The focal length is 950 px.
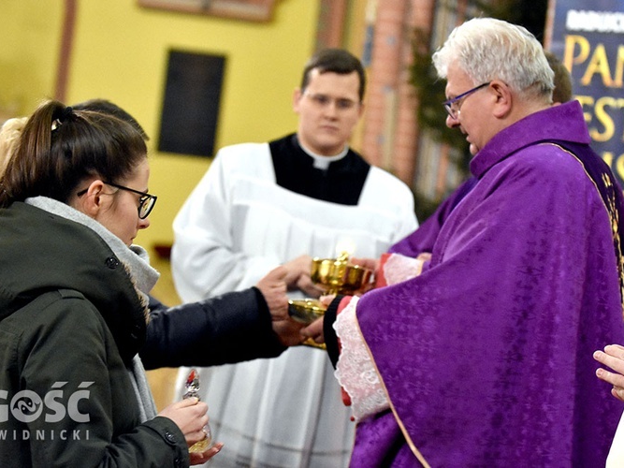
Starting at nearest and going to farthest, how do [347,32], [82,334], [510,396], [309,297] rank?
[82,334], [510,396], [309,297], [347,32]

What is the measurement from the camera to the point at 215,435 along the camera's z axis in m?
3.76

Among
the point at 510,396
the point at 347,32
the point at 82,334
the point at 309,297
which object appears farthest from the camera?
the point at 347,32

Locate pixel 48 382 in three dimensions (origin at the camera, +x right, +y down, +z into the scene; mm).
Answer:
(-466, 262, 1666)

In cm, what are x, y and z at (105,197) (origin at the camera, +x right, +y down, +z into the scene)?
(-42, -8, 192)

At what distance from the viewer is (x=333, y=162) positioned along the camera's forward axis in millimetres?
4100

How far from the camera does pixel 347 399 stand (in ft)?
8.75

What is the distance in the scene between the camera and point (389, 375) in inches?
100.0

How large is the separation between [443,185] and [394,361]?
15.0ft

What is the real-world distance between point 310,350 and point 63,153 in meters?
2.09

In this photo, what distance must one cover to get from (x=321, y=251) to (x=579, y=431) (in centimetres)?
160

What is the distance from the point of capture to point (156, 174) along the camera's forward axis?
33.6 ft

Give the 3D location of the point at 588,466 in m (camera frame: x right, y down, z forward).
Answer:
(0.74, 0.62, 2.55)

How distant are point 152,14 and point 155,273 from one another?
8.64 meters

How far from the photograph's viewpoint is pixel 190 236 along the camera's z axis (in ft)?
12.6

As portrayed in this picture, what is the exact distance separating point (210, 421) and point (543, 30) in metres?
4.01

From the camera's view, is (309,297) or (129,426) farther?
(309,297)

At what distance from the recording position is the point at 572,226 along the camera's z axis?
2510mm

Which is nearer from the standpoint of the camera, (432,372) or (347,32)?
(432,372)

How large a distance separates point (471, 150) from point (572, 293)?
58 cm

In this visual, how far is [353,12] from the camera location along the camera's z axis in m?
9.99

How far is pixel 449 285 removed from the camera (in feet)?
8.24

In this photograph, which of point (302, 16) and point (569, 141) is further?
point (302, 16)
